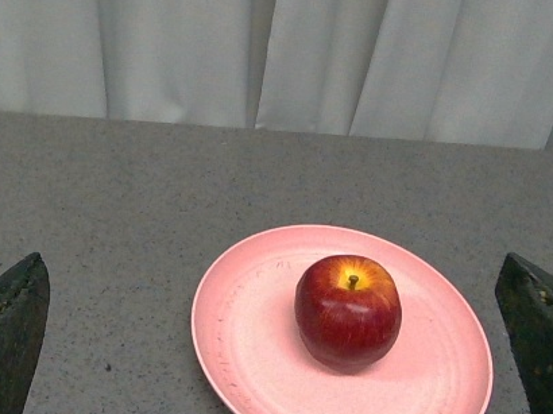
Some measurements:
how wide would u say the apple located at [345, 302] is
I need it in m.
0.073 m
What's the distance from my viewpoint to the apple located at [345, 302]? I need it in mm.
371 mm
